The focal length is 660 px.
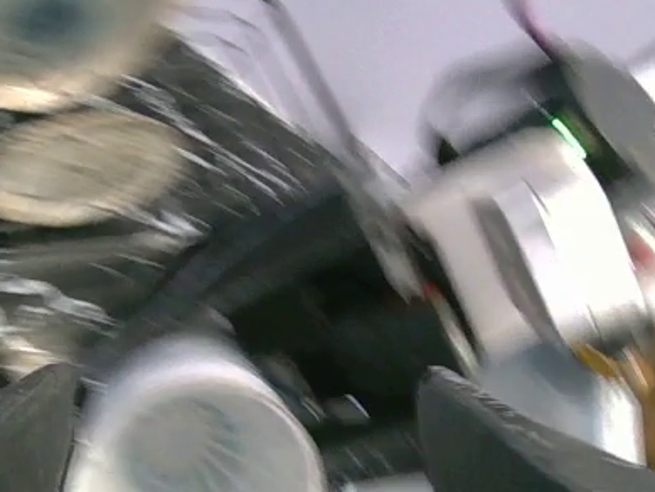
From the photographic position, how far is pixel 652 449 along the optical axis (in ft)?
8.21

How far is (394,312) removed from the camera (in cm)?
22.6

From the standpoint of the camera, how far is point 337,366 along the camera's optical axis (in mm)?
248

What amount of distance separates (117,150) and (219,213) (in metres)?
0.18

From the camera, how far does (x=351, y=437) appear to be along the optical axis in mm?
240

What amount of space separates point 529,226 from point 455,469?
80mm

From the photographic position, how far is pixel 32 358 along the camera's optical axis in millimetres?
460

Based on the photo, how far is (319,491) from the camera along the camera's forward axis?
17.4 cm

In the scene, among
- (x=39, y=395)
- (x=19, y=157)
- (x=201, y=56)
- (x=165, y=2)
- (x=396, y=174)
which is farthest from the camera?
(x=396, y=174)

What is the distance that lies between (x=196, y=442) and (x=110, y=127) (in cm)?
34.3

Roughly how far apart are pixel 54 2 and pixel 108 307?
238 mm

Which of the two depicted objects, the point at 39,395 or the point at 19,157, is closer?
the point at 39,395

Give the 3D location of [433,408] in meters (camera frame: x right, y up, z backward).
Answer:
(0.022, -0.035, -0.140)

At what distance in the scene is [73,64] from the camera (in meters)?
0.55

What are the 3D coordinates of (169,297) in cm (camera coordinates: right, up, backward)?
(-6.0, -1.9, -24.1)

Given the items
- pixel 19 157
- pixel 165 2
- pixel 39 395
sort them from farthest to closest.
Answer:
1. pixel 165 2
2. pixel 19 157
3. pixel 39 395

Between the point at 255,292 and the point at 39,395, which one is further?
the point at 255,292

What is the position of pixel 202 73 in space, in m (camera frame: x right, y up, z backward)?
(-0.144, 0.197, -0.758)

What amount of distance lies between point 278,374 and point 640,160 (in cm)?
15.3

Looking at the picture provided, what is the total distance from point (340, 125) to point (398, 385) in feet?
2.17

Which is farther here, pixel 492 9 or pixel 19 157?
pixel 492 9

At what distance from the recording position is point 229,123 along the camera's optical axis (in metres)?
0.74

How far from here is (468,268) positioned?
0.21m
